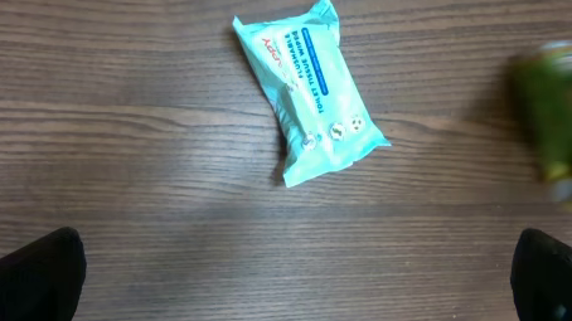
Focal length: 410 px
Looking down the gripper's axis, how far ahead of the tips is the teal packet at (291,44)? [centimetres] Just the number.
20.5

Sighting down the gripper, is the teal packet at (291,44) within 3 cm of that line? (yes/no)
yes

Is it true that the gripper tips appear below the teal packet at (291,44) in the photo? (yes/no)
yes

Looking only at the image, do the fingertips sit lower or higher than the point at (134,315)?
higher

